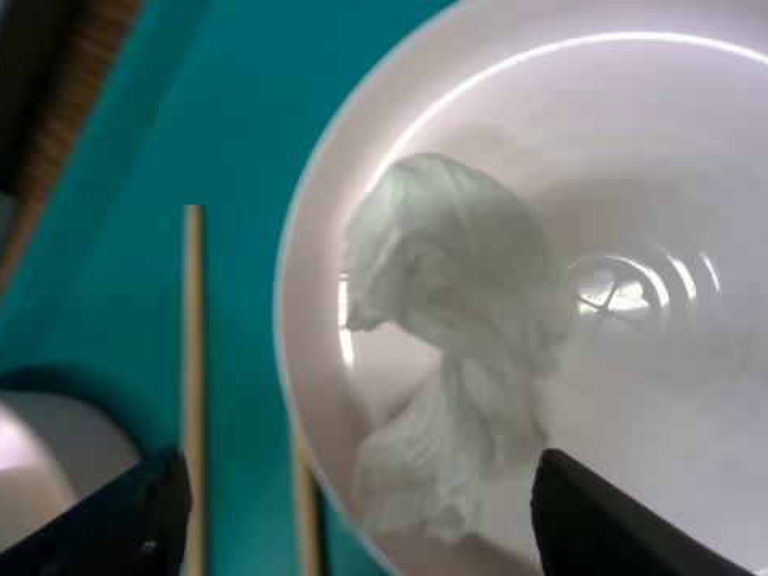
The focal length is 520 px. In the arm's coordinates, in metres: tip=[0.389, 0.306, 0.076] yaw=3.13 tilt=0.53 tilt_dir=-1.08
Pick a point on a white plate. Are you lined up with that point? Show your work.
White plate: pixel (698, 240)
Spot straight below the gripper: (419, 404)
Gap right in the image ≈ 0.077 m
Gap up in the image ≈ 0.050 m
Image right, in the arm's axes = (cos(yaw), sin(yaw)) = (cos(3.13), sin(3.13)) = (-1.000, 0.012)
Image up, in the arm's axes = (-sin(yaw), cos(yaw)) = (-0.012, -1.000)
Move = gap right × image right + gap up × image up = 0.077 × (-1.000, 0.012) + 0.050 × (-0.012, -1.000) = (-0.078, -0.049) m
New position = tip + move = (0.389, 0.306) + (-0.078, -0.049) = (0.311, 0.257) m
Length of the move = √((-0.078)² + (-0.049)²) = 0.092 m
Lined up (within 0.02 m)? 0.092 ≥ 0.02, so no
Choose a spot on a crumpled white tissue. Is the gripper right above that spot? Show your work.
Crumpled white tissue: pixel (452, 320)
Spot straight below the gripper: (419, 404)
Gap right in the image ≈ 0.010 m
Gap up in the image ≈ 0.026 m
Image right, in the arm's axes = (cos(yaw), sin(yaw)) = (cos(3.13), sin(3.13)) = (-1.000, 0.012)
Image up, in the arm's axes = (-sin(yaw), cos(yaw)) = (-0.012, -1.000)
Move = gap right × image right + gap up × image up = 0.010 × (-1.000, 0.012) + 0.026 × (-0.012, -1.000) = (-0.010, -0.026) m
New position = tip + move = (0.389, 0.306) + (-0.010, -0.026) = (0.379, 0.280) m
Length of the move = √((-0.010)² + (-0.026)²) = 0.028 m
Lined up (within 0.02 m)? 0.028 ≥ 0.02, so no
